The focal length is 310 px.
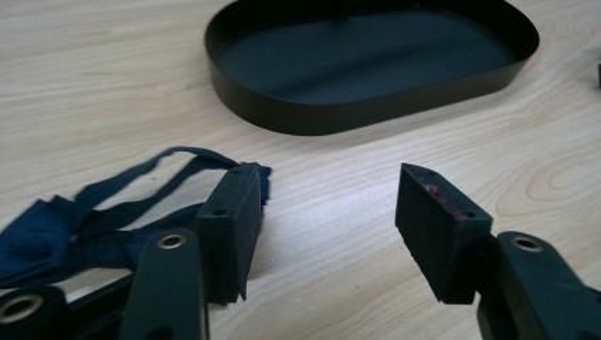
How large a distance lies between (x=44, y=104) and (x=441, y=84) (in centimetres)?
28.2

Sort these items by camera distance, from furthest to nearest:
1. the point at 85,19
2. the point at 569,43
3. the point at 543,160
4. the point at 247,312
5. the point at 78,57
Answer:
the point at 569,43, the point at 85,19, the point at 78,57, the point at 543,160, the point at 247,312

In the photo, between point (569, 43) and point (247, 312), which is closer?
point (247, 312)

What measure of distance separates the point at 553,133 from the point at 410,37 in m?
0.15

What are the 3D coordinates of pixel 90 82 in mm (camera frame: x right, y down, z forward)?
(-160, -66, 231)

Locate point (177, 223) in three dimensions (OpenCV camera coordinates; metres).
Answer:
(-0.067, 0.029, 0.169)

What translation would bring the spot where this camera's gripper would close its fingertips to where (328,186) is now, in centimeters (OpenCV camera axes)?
(0.8, 0.2, 7.9)

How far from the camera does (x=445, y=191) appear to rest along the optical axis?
8.2 cm

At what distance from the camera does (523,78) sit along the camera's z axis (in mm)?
281

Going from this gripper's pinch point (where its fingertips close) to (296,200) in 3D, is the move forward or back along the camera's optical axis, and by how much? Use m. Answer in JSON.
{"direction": "forward", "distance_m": 0.072}

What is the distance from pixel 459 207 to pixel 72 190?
0.653 feet

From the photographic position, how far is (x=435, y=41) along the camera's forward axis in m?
0.30

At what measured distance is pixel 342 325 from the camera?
5.73 inches

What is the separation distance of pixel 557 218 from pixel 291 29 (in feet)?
0.85

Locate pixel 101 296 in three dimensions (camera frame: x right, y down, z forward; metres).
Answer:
(-0.040, 0.025, 0.061)

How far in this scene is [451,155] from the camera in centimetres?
21.7

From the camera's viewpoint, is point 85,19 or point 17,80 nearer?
point 17,80

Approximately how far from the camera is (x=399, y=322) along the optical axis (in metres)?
0.15

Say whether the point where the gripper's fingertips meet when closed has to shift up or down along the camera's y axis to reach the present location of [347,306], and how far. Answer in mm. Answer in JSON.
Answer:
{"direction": "down", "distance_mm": 60}

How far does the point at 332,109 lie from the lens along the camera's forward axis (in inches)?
7.77

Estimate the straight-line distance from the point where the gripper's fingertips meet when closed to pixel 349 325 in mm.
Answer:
75

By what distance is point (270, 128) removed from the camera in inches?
8.44

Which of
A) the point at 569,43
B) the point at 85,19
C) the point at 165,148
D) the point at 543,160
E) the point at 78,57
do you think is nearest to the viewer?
the point at 165,148

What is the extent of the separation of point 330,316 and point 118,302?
0.11m

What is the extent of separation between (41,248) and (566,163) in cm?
33.0

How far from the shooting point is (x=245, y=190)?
0.283 feet

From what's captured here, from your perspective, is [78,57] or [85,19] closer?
[78,57]
